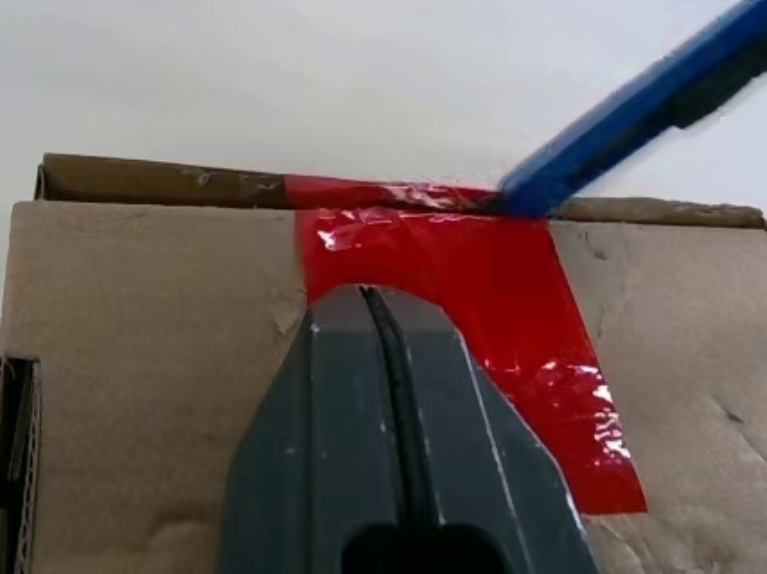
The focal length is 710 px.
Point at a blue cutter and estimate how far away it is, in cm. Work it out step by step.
Pixel: (683, 88)
Edge pixels: (689, 41), (730, 96)
Size in pixels = √((730 − 689)² + (96 − 41)²) = 69 px
Physical size ≈ 1.0 cm
Distance = focal length × physical size / size in pixels = 710 × 1.0 / 69 = 10.3 cm
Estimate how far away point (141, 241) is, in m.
0.106
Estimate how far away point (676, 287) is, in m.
0.129
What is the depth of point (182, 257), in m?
0.107
